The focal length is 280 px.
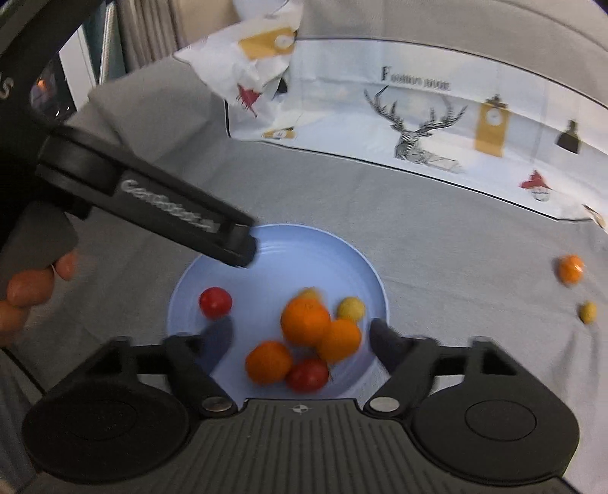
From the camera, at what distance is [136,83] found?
0.292 meters

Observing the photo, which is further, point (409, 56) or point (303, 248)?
point (409, 56)

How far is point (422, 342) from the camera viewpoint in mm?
87

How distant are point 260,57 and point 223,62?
75mm

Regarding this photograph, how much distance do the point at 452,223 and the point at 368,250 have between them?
0.404ft

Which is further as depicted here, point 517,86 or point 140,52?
point 140,52

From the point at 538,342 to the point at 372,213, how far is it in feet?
0.823

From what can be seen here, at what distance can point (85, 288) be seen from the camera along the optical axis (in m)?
0.259

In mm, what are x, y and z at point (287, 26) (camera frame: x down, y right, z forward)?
(-415, -25, 394)

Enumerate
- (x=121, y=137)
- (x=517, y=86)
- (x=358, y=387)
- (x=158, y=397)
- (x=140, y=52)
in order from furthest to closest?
1. (x=140, y=52)
2. (x=517, y=86)
3. (x=121, y=137)
4. (x=358, y=387)
5. (x=158, y=397)

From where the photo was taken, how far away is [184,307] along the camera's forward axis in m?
0.248

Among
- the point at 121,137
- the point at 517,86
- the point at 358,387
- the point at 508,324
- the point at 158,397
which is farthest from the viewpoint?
the point at 517,86

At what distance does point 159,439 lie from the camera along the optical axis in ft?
0.137

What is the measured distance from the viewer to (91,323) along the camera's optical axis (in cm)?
24.9

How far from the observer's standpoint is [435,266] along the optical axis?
0.284m

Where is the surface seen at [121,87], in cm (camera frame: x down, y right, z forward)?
(-22.5, -24.2, 27.6)

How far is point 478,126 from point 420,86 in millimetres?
128

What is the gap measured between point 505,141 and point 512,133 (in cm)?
2.3

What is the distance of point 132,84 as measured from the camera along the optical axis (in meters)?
0.287

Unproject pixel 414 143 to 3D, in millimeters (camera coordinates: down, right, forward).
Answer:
(-194, 197, 443)

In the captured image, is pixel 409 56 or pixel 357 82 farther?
pixel 357 82

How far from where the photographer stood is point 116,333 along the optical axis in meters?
0.243

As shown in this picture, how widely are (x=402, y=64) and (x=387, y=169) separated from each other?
213mm
